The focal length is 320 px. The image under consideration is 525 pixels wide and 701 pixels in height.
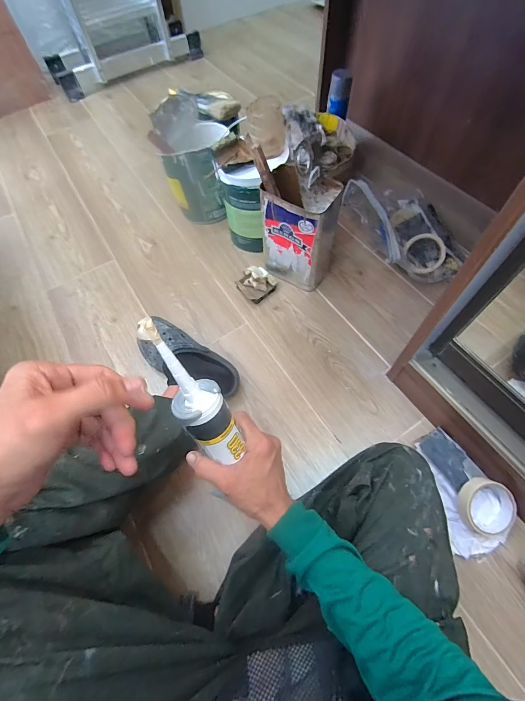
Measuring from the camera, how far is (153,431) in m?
0.507

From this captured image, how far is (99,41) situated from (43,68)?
0.954ft

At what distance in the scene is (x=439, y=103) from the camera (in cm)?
88.5

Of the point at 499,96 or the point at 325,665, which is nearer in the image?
the point at 325,665

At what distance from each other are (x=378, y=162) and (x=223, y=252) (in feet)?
1.955

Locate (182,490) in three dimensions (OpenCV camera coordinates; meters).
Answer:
(-0.155, 0.274, 0.616)

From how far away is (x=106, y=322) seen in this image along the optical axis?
2.593ft

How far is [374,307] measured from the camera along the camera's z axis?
2.582 ft

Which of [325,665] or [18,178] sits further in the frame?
[18,178]

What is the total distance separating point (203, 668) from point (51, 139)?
1.641 m

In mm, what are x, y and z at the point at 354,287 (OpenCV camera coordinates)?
(233, -159, 802)

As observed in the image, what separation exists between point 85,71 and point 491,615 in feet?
7.040

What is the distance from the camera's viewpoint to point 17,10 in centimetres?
131.6

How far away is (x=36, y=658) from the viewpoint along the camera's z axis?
32.4 centimetres

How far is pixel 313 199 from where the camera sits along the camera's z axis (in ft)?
2.070

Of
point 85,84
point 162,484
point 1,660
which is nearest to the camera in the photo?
point 1,660

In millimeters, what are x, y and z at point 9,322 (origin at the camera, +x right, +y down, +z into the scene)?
(-641, -71, 800)

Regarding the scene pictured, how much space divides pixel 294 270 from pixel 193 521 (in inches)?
23.02

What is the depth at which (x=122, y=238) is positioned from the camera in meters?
0.939

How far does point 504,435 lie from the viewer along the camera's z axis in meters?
0.528

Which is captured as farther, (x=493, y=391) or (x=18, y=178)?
(x=18, y=178)

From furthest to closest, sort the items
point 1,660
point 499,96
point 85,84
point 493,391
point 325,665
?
point 85,84
point 499,96
point 493,391
point 325,665
point 1,660

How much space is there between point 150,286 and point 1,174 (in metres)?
0.835
